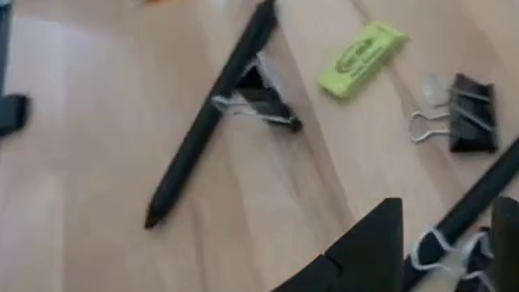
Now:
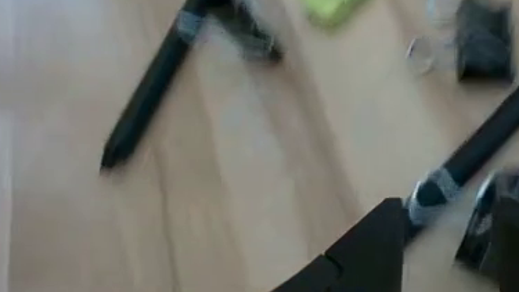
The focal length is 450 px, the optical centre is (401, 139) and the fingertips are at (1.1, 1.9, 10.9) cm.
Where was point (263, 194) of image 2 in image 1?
[286, 247]
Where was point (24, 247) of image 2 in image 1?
out of view
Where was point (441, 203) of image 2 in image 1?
[438, 256]
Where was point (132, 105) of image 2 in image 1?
[171, 169]
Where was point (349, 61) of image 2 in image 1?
[359, 131]
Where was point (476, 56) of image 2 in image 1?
[467, 127]
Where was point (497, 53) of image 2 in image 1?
[484, 125]
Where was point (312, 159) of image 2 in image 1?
[327, 216]
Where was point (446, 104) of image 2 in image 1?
[441, 171]
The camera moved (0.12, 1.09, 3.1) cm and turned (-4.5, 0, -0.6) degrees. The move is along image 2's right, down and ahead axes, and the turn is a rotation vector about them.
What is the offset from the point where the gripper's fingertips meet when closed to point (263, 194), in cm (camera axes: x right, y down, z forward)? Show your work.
Same point in image 1: (286, 247)
Lens distortion: small
Corrected for the turn = (286, 247) rotated by (4.5, 0, 0.6) degrees = (287, 209)
Parallax in x = 287 − 263 = 24 px
Pixels from centre = 287 − 401 = -114 px
Depth = (focal length × move right − pixels from centre × move ahead) ÷ parallax = (450 × 0.12 − (-114) × 3.1) ÷ 24 = (54 − (-353.4)) ÷ 24 = 407.4 ÷ 24 = 17.0 cm
Right of the camera = (x − centre x) × depth ÷ focal length = (263 − 401) × 17.0 ÷ 450 = -5.2 cm
Down from the camera = (y − centre y) × depth ÷ focal length = (194 − 139) × 17.0 ÷ 450 = 2.1 cm
From the fingertips = (right, down, depth) − fingertips = (-5.2, 2.1, 17.0) − (1.1, 1.9, 10.9) = (-6.3, 0.2, 6.1) cm
Would the fingertips close on that exact spot? no
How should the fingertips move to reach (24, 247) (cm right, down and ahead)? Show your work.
Same point in image 1: out of view, so can't triangulate
Estimated depth ≈ 17.9 cm
Right of the camera ≈ -15.3 cm
Down from the camera ≈ 4.3 cm
From the fingertips = (right, down, depth) − fingertips = (-15.3, 4.3, 17.9) − (1.1, 1.9, 10.9) = (-16.4, 2.4, 7.0) cm
Would the fingertips close on that exact spot? no
